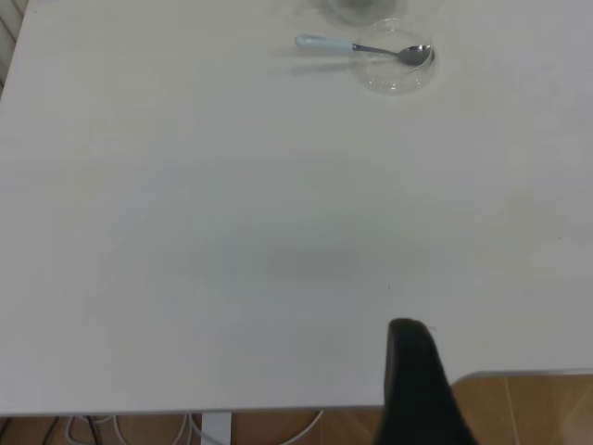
### What's the distance to the spoon at pixel (344, 44) from the camera position?
A: 417 mm B: 591 mm
B

### depth from camera for pixel (495, 244)
A: 230 mm B: 489 mm C: 1037 mm
B

### What's the distance to pixel (415, 48) from the camera position?
A: 3350 mm B: 1874 mm C: 1048 mm D: 586 mm
D

### Tell which is farther away: pixel (549, 53) or pixel (485, 280).
A: pixel (549, 53) B: pixel (485, 280)
A

### What's the distance to pixel (437, 232) from the camera position?
A: 495 mm B: 140 mm C: 214 mm D: 325 mm
A

### distance camera pixel (274, 190)
A: 517 mm B: 338 mm
A

### what is distance of pixel (139, 96) to the camera
A: 293 mm B: 566 mm
B

